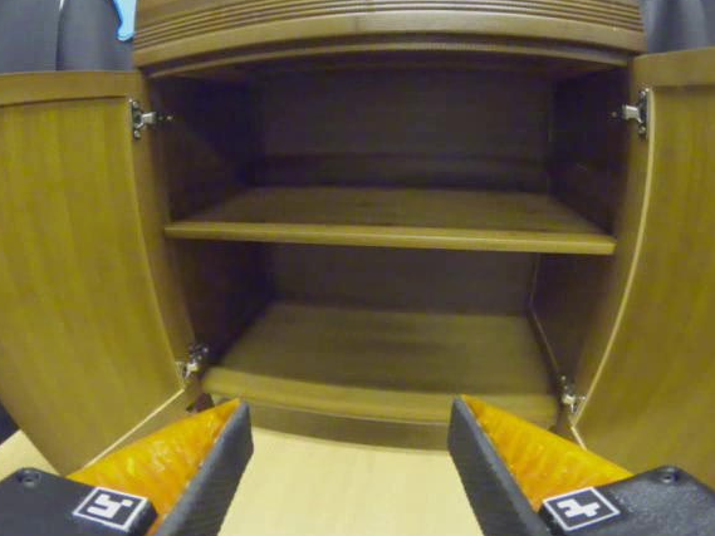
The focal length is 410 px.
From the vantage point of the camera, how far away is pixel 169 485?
8.6 centimetres

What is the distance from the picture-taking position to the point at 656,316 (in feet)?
1.015

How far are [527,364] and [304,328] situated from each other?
0.444 meters

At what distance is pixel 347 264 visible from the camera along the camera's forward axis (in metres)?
0.872

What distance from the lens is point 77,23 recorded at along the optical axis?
2.491 feet

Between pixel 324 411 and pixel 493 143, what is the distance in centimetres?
60.7

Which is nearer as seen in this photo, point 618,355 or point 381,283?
point 618,355

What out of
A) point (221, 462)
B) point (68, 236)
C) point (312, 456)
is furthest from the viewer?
point (312, 456)

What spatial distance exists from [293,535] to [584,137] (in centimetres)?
73.8

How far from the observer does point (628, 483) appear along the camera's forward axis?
68 millimetres

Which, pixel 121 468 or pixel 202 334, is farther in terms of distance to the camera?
pixel 202 334

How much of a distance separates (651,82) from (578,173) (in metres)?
0.268

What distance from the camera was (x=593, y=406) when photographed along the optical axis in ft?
1.383

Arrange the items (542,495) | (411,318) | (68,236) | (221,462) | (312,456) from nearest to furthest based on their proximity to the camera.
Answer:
(542,495), (221,462), (68,236), (312,456), (411,318)

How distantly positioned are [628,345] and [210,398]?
651 millimetres

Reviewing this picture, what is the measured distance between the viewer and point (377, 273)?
86.7 centimetres

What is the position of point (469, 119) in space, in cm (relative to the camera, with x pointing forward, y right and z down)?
(68.3, 21.0, -31.1)

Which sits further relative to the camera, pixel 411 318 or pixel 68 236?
pixel 411 318

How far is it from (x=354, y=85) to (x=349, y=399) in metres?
0.634

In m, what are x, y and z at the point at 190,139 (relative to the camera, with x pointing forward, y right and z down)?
(0.544, -0.253, -0.218)

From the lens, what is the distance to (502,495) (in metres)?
0.087

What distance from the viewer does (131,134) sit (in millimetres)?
416

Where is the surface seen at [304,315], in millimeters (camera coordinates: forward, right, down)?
(861, -114, 118)
